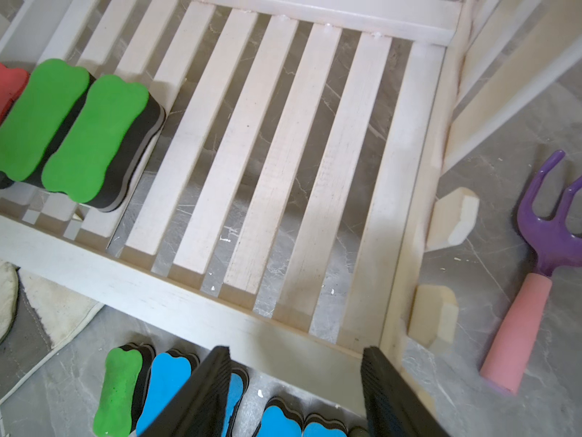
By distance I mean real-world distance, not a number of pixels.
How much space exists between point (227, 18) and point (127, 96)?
9.0cm

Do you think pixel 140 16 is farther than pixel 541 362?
No

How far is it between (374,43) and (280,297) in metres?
0.15

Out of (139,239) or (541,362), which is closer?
(139,239)

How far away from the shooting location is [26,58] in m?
0.17

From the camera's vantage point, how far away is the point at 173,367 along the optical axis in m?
0.23

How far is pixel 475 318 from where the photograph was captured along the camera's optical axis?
233mm

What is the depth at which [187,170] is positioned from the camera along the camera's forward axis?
14.7 centimetres

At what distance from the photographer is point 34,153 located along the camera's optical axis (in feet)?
0.45

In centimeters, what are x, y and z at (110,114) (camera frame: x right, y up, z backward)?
(-10.2, 5.5, -13.8)

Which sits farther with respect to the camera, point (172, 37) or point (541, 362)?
point (541, 362)

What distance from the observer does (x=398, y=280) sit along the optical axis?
119 mm

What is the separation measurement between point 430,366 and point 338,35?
0.27 m

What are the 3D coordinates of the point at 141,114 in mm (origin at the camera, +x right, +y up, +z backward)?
(-84, 55, -138)

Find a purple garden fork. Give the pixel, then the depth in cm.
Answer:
(555,242), 23.3 cm

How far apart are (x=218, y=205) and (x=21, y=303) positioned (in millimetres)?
308

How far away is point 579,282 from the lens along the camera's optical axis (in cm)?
23.2

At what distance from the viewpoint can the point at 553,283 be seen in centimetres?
23.4
